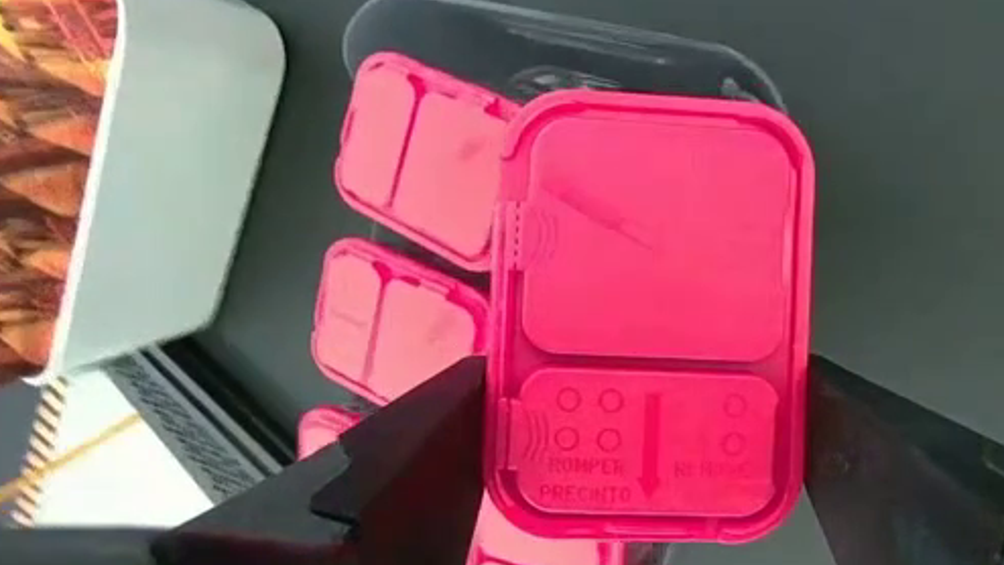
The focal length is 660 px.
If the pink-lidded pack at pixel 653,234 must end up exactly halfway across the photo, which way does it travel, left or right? left
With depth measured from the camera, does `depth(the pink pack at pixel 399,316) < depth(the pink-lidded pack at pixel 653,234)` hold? no
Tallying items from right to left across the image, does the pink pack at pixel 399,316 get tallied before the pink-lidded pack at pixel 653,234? no
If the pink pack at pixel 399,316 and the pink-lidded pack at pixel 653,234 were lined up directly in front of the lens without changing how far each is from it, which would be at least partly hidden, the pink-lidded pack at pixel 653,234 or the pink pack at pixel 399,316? the pink pack
